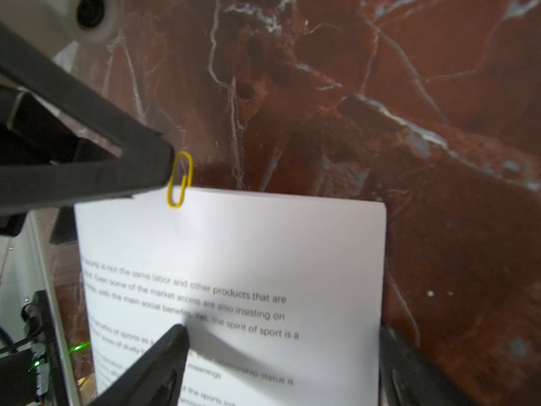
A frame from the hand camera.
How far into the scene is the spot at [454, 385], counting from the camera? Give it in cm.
Maybe 6.1 centimetres.
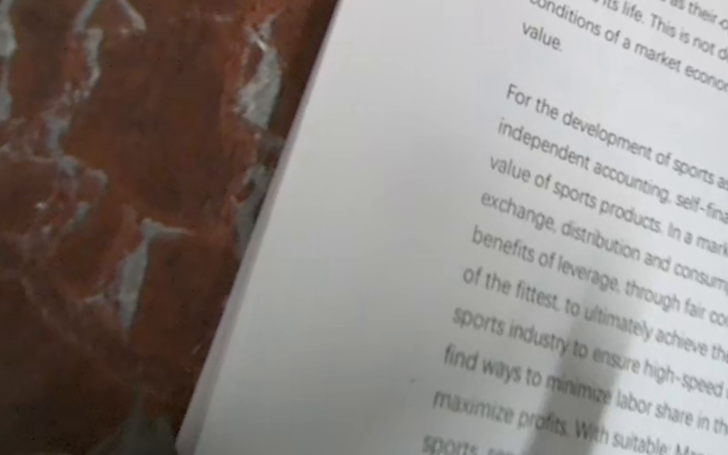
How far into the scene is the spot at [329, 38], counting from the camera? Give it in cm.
Maybe 11.4 centimetres.
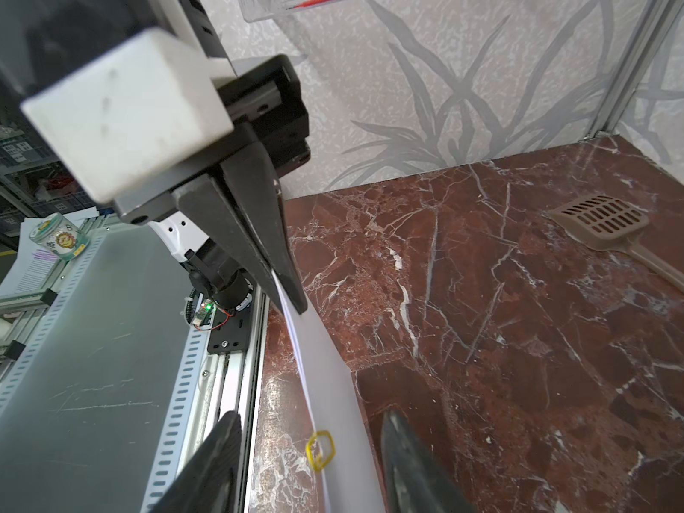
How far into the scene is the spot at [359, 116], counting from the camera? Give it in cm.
Maybe 63.6 centimetres.
